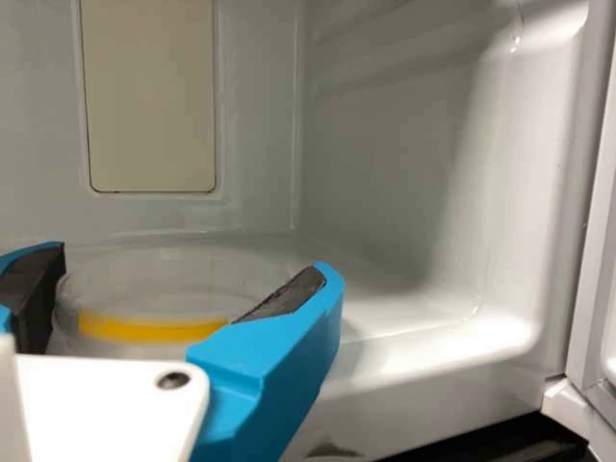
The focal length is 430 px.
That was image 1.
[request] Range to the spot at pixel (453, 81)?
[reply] 22.5 cm
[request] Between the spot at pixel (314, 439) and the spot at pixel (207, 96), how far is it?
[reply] 30.0 cm
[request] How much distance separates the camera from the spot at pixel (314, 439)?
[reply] 14.8 cm
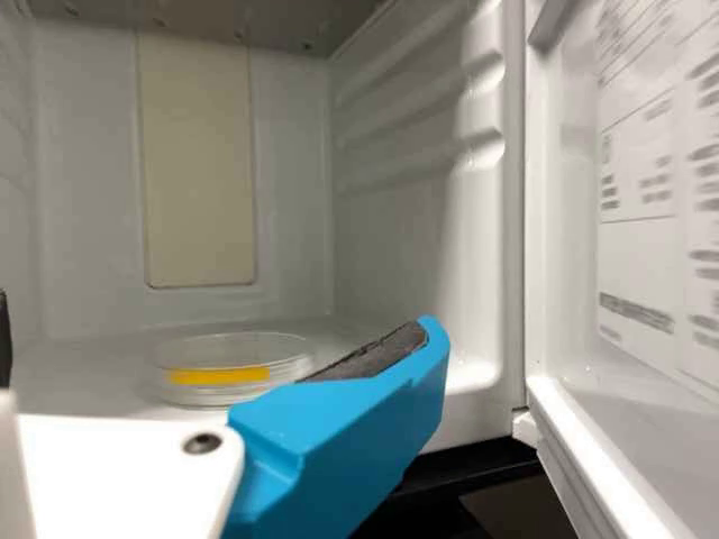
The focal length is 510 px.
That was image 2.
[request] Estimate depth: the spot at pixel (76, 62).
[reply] 42.8 cm
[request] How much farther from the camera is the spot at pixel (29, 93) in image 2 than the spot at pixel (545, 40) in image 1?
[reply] 23.1 cm
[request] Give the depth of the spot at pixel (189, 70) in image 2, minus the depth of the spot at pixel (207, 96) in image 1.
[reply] 9.7 cm
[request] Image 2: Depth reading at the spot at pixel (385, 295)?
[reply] 42.1 cm
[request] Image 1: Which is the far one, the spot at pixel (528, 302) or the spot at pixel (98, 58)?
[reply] the spot at pixel (98, 58)
